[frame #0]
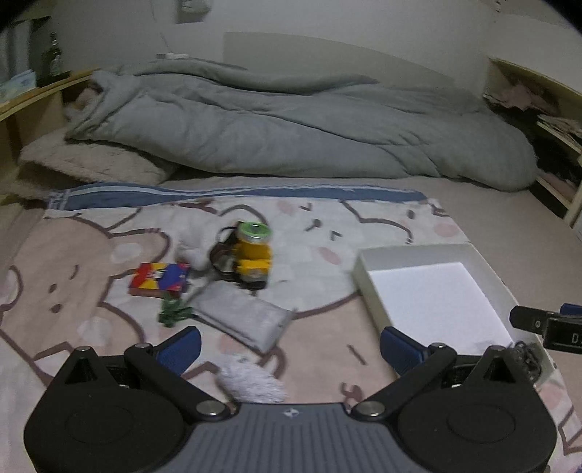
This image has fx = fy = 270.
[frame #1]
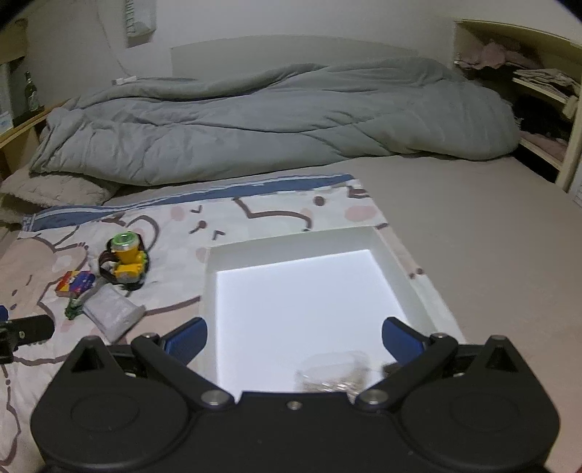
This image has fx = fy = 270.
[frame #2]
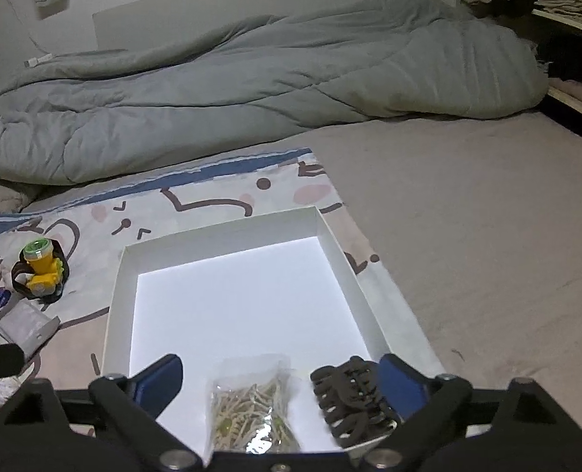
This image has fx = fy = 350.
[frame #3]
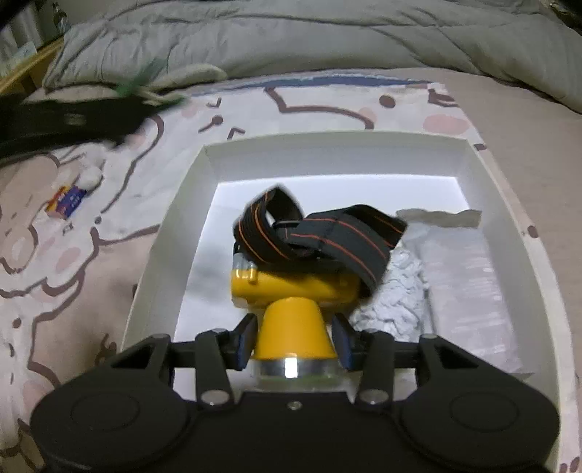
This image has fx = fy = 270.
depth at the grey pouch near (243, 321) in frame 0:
343 millimeters
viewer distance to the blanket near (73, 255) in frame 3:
258 millimeters
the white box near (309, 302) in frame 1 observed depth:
386 millimeters
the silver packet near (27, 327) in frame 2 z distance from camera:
376 millimeters
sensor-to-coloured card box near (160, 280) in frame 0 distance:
381 millimeters
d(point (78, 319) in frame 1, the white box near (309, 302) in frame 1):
405 millimeters
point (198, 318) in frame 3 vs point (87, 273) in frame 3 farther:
point (87, 273) in frame 3
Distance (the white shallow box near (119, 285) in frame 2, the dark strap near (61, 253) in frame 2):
201 millimeters
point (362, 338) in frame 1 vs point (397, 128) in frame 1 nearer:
point (362, 338) in frame 1
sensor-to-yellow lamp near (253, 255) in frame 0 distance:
401 millimeters
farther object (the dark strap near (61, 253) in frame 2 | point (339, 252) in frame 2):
the dark strap near (61, 253) in frame 2
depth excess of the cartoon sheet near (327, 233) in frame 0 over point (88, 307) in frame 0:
184 millimeters
